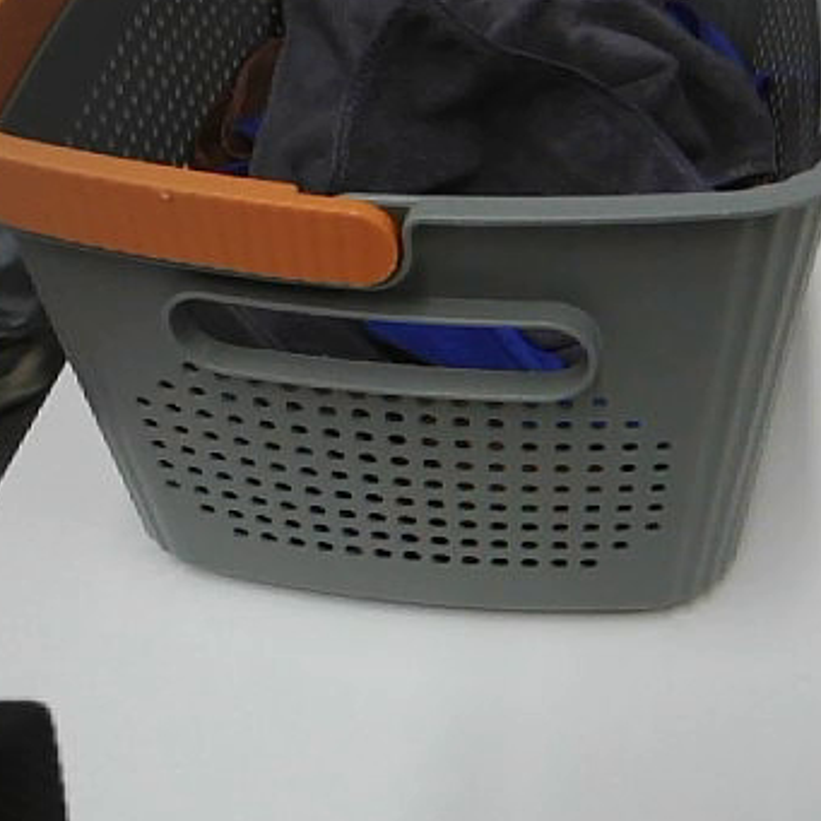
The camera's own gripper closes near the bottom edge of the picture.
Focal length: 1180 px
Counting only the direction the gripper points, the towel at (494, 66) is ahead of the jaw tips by 14.3 inches.
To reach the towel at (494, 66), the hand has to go left.
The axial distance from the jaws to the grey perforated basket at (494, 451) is 9.5 inches.
